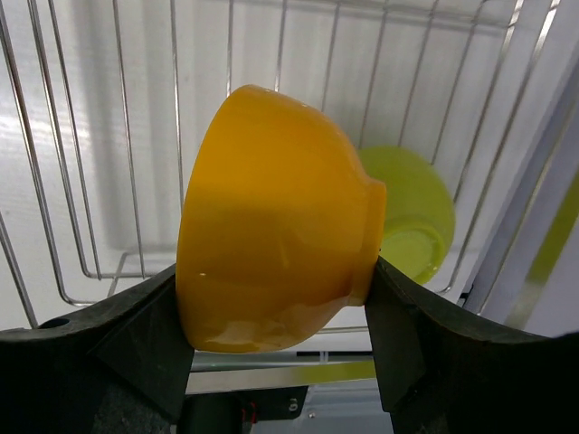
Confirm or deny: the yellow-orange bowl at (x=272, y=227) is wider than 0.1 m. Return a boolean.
false
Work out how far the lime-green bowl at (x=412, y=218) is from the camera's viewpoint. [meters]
Maybe 0.218 m.
